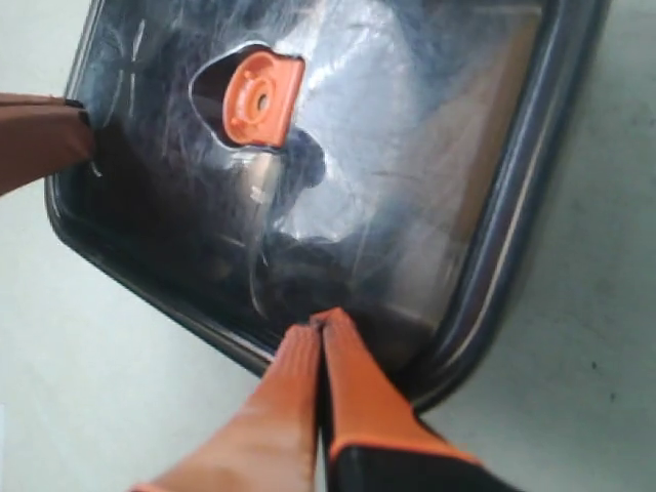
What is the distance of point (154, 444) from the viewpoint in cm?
25.2

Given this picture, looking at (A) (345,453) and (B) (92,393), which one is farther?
(B) (92,393)

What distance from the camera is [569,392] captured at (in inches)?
5.89

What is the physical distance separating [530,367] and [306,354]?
0.091 m

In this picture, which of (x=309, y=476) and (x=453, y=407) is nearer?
(x=309, y=476)

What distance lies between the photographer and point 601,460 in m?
0.142

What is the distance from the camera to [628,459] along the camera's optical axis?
139 mm

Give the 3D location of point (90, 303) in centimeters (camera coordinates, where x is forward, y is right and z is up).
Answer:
(30.4, -14.1, -4.7)

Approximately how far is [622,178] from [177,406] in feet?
0.693

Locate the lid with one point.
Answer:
(410,185)

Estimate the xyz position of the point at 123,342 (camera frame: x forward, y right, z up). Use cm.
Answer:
(27.9, -11.1, -6.5)

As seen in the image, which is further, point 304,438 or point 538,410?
point 538,410

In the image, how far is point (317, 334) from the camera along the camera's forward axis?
0.350 feet

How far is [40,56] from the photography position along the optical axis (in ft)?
1.286

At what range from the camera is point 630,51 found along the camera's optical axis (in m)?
0.149

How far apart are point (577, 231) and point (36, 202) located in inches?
13.92

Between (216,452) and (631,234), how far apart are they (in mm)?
130

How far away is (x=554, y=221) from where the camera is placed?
0.517 feet
